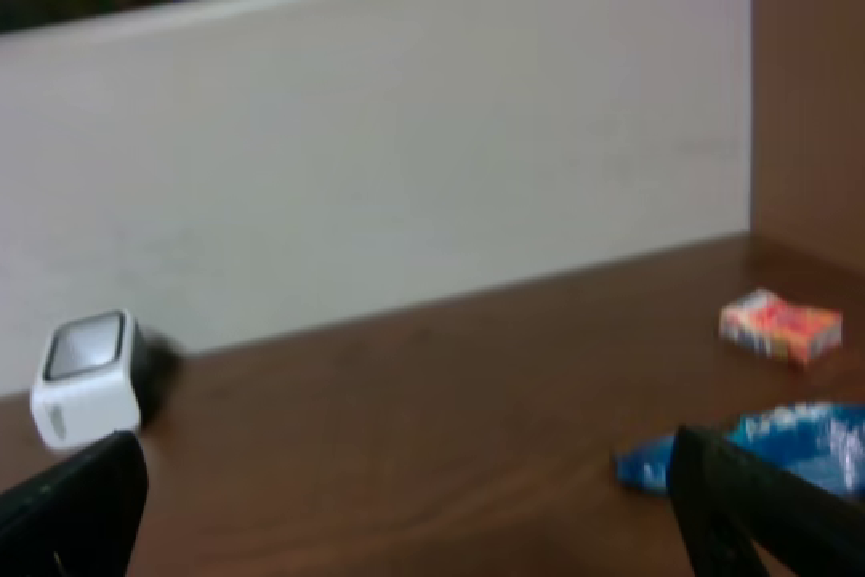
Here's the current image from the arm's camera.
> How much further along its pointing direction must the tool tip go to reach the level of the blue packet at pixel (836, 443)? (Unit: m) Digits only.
0.166
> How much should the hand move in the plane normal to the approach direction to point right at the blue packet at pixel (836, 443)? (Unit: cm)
right by 25.5 and down by 13.7
